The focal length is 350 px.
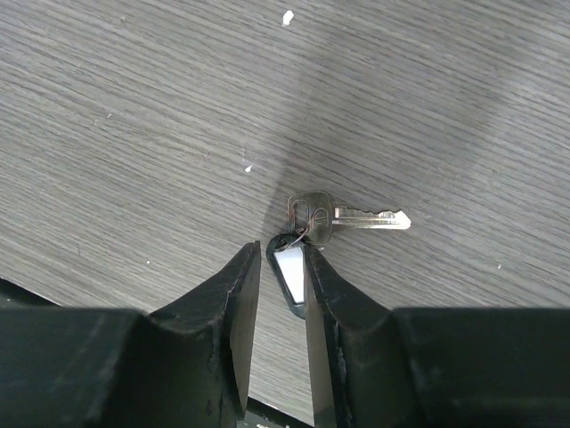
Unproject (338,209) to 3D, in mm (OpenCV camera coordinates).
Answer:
(23, -2, 153)

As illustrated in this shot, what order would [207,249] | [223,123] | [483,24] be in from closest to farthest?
[483,24]
[223,123]
[207,249]

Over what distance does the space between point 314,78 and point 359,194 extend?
0.05m

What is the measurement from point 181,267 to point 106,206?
4.9cm

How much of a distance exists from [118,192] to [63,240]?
0.05 meters

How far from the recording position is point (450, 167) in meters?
0.14

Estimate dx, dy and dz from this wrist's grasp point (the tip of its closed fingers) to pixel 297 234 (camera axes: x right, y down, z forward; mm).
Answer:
(8, -9, 11)

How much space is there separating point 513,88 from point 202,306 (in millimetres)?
130

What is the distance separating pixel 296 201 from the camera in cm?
15.6

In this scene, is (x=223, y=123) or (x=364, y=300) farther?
(x=223, y=123)

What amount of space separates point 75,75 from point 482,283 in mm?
205

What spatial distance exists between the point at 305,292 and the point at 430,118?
0.08 metres

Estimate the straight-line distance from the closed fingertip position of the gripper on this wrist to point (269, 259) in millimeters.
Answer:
18

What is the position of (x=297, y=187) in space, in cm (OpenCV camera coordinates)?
(0.5, -1.1, 15.4)

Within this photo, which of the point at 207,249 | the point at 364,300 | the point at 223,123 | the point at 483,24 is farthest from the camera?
the point at 207,249

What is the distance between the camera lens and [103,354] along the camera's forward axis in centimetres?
3.2

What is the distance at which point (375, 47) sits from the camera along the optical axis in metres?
0.13

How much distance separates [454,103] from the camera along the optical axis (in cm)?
13.1

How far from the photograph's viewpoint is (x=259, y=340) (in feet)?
0.61

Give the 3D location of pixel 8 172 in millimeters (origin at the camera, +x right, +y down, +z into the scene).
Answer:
(-147, -22, 182)

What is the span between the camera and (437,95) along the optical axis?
0.13 m

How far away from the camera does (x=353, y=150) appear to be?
0.472 feet

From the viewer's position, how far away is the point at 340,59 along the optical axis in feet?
0.44

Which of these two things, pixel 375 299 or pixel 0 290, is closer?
pixel 375 299

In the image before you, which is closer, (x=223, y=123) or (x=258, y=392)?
(x=223, y=123)

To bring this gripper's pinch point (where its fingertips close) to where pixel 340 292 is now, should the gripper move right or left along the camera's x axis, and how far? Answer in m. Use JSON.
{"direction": "right", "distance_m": 0.017}

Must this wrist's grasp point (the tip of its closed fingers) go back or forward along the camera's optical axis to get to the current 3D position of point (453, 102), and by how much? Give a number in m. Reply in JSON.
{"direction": "back", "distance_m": 0.019}
